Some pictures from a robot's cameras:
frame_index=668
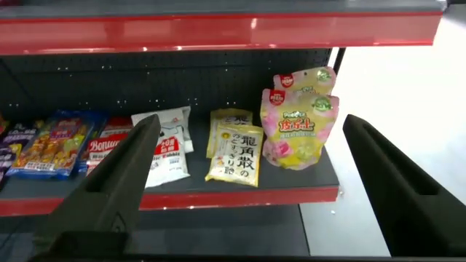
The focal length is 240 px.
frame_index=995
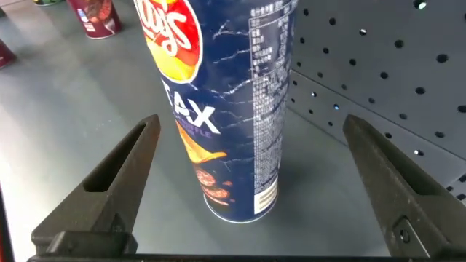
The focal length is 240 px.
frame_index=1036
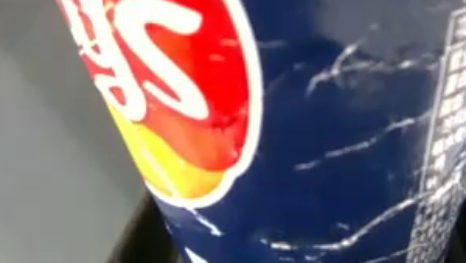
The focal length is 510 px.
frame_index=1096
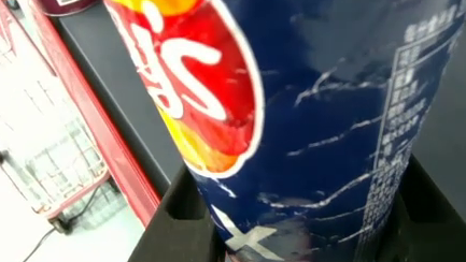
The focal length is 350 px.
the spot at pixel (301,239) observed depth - 7.4 cm
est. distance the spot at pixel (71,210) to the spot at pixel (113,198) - 13.5 cm
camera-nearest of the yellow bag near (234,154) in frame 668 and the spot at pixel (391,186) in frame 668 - The spot at pixel (391,186) in frame 668
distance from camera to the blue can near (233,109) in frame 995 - 10.0 cm
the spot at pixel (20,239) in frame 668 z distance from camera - 92.7 cm
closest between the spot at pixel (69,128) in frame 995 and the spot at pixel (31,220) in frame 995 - The spot at pixel (31,220) in frame 995
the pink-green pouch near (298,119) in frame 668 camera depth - 55.6 cm
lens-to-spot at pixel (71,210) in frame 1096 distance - 125.8 cm
